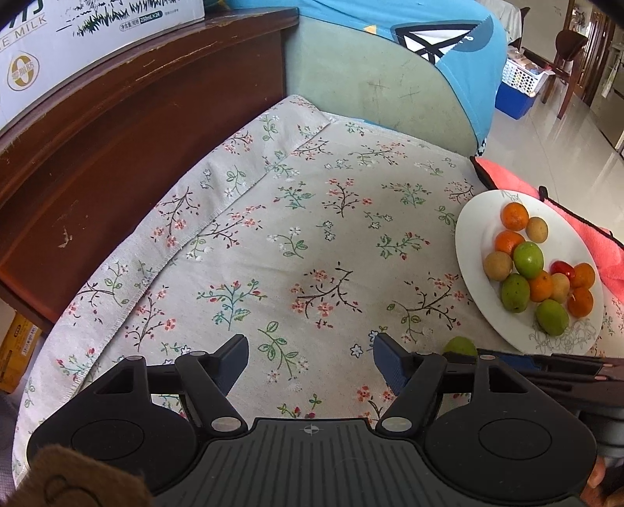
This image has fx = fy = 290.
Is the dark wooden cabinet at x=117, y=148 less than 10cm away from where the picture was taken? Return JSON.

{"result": false}

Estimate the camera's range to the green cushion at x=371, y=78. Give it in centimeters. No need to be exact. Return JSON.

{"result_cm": 34}

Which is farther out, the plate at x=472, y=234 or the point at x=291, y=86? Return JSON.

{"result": "point at x=291, y=86"}

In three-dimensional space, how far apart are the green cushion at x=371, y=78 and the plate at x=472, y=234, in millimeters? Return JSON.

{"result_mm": 262}

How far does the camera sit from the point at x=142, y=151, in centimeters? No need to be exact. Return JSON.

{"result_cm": 21}

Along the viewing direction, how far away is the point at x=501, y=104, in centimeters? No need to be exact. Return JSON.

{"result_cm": 122}

